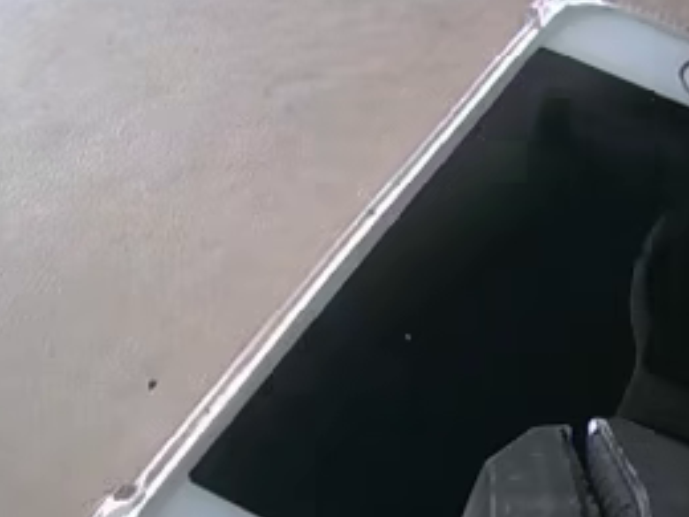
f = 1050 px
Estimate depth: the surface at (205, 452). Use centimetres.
10.6 centimetres
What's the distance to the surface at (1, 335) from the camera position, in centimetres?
12.3 centimetres
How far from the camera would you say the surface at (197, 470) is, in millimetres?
104 millimetres
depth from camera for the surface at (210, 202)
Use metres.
0.137 metres
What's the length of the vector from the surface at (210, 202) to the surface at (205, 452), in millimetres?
41 millimetres
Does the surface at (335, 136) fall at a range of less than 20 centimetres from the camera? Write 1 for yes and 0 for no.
1
